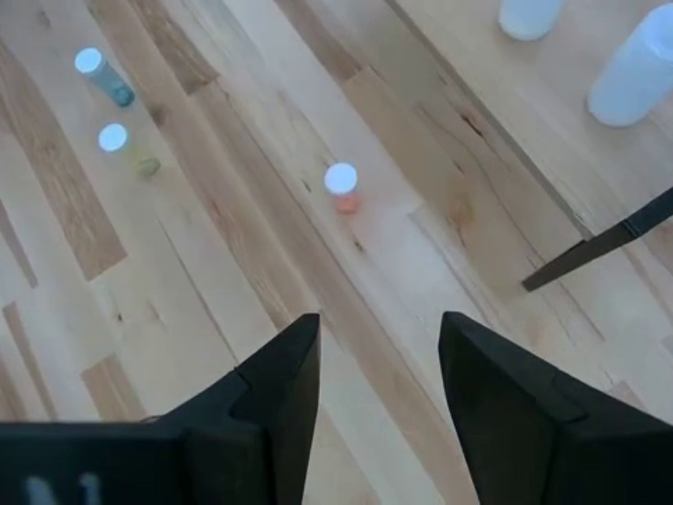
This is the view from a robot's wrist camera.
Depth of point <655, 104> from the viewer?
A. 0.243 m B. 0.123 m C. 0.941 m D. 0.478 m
A
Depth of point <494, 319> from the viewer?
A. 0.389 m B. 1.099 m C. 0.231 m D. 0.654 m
A
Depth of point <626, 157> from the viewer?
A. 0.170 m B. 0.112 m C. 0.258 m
C
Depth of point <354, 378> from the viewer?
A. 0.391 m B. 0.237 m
A
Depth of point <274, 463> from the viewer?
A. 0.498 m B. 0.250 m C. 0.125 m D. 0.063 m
D
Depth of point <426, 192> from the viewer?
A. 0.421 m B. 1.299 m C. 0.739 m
A
